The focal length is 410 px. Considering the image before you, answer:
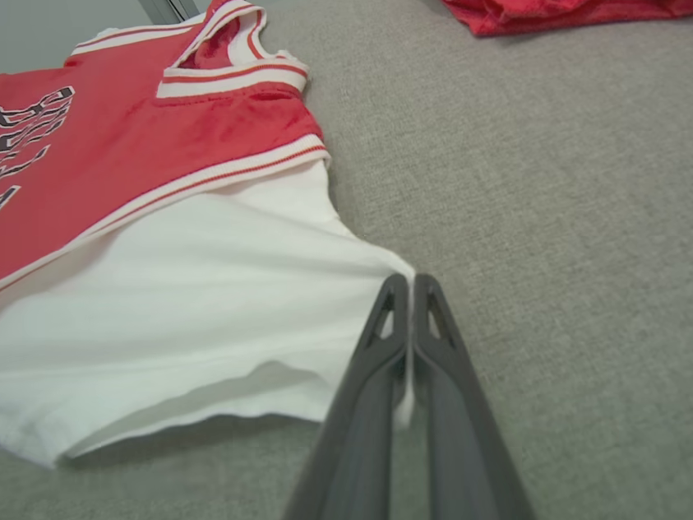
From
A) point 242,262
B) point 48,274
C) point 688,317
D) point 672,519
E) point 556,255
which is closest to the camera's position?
point 672,519

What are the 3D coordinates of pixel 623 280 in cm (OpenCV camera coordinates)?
(8.2, 0.6, 10.9)

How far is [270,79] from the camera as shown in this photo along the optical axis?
0.217m

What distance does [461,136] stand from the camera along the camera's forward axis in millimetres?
161

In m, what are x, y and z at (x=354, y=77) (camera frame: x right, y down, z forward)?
(0.005, -0.094, 0.212)

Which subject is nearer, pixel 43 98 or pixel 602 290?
pixel 602 290

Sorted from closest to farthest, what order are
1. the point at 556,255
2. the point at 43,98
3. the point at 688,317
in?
1. the point at 688,317
2. the point at 556,255
3. the point at 43,98

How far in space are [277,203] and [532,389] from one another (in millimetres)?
110

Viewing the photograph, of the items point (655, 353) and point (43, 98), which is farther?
point (43, 98)

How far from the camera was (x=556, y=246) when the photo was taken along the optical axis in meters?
0.121

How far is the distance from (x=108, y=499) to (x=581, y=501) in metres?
0.126

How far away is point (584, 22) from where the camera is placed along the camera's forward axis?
0.608ft

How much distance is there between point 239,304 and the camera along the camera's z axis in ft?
0.445

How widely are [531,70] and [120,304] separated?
192 millimetres

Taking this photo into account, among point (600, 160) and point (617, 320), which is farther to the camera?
point (600, 160)

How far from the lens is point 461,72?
0.188m

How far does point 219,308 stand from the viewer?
0.450ft

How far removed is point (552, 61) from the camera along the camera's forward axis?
0.577 ft

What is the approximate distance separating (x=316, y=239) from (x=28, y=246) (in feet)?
0.433

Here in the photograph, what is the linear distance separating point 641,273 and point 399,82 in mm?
142

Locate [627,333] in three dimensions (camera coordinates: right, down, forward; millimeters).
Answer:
(78, 20, 101)

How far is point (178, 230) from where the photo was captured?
0.155 metres

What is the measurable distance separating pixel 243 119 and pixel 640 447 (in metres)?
0.202
